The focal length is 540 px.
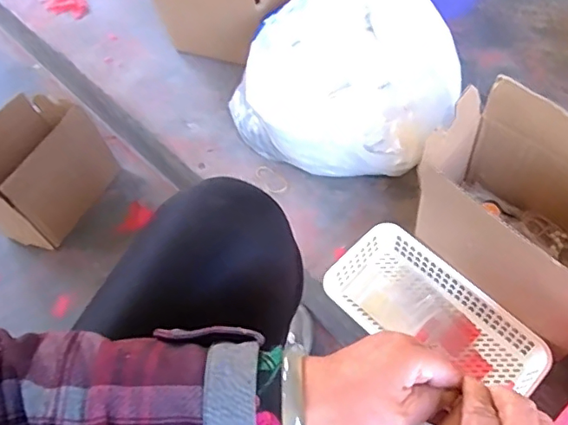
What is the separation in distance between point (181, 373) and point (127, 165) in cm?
84.9

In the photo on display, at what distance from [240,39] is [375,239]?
40.2 centimetres

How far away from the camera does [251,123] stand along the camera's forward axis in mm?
800

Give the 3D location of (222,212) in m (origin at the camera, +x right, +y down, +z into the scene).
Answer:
(-0.050, 0.000, 0.459)

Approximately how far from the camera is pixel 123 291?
1.502 ft

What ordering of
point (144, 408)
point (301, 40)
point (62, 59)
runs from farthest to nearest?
point (62, 59) → point (301, 40) → point (144, 408)

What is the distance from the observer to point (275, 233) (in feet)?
1.571

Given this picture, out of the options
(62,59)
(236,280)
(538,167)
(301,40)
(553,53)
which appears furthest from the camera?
(62,59)

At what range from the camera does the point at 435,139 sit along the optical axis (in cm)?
54.9

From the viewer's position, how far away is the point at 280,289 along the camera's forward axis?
51.5cm

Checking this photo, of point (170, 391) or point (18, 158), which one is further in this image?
point (18, 158)

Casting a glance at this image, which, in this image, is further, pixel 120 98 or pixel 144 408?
pixel 120 98

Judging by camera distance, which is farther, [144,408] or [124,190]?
[124,190]

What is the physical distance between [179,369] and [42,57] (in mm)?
943

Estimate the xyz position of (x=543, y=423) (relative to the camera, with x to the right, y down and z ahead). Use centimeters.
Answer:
(15.1, 12.4, 29.7)

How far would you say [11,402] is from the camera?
32.0cm

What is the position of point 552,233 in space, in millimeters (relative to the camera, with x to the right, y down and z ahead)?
(336, 26, 638)

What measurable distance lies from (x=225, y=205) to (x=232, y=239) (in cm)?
2.9

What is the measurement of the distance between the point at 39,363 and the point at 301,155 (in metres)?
0.454

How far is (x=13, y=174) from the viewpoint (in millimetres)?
923

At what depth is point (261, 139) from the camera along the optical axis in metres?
0.799

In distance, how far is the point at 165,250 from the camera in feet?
1.499

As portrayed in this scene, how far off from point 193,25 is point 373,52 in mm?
303
